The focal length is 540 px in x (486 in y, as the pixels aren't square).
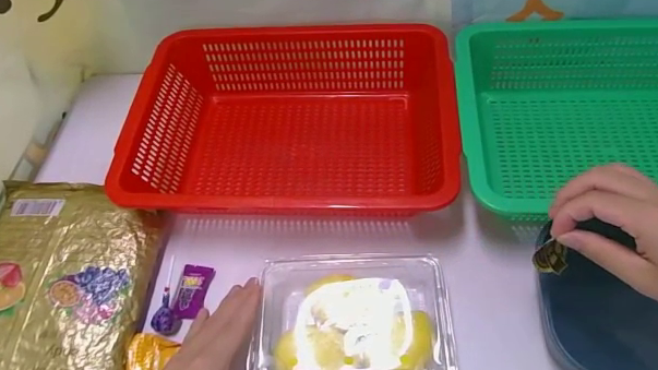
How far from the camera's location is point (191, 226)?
2.032ft

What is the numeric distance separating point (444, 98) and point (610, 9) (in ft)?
0.799

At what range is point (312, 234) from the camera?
60.5 centimetres

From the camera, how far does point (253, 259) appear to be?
23.35 inches

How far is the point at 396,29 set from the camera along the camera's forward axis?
1.996 ft

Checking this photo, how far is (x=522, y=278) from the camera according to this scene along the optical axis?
0.546 metres

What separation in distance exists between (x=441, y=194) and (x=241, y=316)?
0.212m

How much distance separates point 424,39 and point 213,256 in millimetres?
354

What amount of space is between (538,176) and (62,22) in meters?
0.605

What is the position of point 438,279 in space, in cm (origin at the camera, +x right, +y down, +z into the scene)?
(9.7, 9.2, 49.6)

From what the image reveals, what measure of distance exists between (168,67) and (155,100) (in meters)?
0.053

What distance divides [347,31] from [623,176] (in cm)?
36.5

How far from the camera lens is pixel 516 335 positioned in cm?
51.8

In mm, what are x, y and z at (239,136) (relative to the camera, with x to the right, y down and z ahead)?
(-112, -68, 673)

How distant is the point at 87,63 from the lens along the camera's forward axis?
732mm

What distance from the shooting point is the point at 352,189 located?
2.030ft

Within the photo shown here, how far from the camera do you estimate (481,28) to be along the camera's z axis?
59.6cm

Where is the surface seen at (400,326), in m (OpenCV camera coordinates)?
(0.064, 0.137, 0.501)
